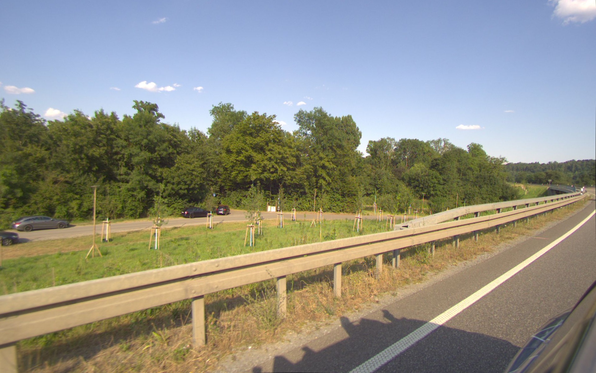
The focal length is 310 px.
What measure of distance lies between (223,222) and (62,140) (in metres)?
21.0

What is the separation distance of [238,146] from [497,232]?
150ft

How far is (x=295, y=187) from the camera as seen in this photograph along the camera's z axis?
2207 inches

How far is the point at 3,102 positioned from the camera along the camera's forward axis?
44.9 meters

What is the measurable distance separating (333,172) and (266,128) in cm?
1461

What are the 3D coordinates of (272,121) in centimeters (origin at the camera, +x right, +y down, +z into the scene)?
(-386, -1057, 5521)

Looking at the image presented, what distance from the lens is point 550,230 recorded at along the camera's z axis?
10.0 m

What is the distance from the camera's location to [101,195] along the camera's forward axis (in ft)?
125

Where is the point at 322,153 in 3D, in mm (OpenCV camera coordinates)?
(5198, -5187, 56292)

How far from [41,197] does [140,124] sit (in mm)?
14189

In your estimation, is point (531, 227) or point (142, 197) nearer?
point (531, 227)

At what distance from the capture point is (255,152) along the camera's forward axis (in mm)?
53359

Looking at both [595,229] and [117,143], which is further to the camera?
[117,143]

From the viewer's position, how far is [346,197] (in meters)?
59.2

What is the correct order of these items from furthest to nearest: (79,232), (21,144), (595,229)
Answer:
(21,144) → (79,232) → (595,229)

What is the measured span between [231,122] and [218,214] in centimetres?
2174

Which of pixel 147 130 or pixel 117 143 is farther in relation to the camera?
pixel 147 130

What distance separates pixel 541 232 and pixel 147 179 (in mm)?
42754

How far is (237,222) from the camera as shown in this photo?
4216cm

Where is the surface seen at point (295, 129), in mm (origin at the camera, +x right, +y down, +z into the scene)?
(371, -10650, 63327)

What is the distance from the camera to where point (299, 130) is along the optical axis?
6347cm

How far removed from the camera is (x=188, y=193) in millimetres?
46156

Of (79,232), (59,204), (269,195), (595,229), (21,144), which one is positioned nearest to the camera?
(595,229)
